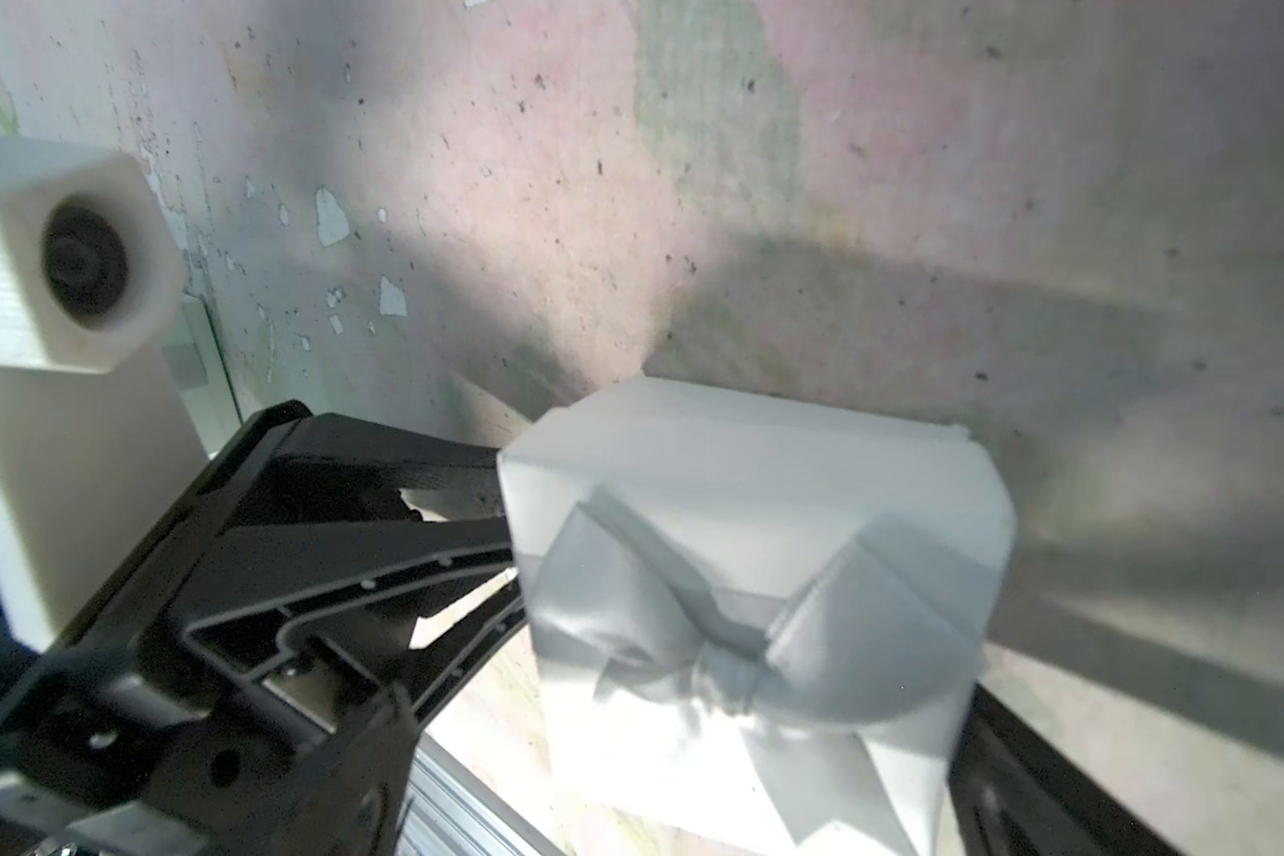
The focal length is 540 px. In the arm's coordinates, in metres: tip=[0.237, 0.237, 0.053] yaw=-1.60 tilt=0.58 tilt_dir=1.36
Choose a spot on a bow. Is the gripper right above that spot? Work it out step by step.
Bow: at (715, 651)
Spot straight below the gripper: (667, 702)
Error right in the picture ≈ 0.009 m
Error up in the picture ≈ 0.017 m
Picture right, in the arm's axes = (cos(yaw), sin(yaw)) = (cos(-1.60), sin(-1.60)) = (-0.029, -1.000)
Picture up, in the arm's axes = (-sin(yaw), cos(yaw)) = (1.000, -0.029)
Move = error right × picture right + error up × picture up = 0.009 × (-0.029, -1.000) + 0.017 × (1.000, -0.029) = (0.017, -0.009) m
New position = tip + move = (0.237, 0.237) + (0.017, -0.009) = (0.254, 0.228) m
Length of the move = √(0.017² + (-0.009)²) = 0.019 m
Lined up (within 0.02 m)? 0.019 < 0.02, so yes
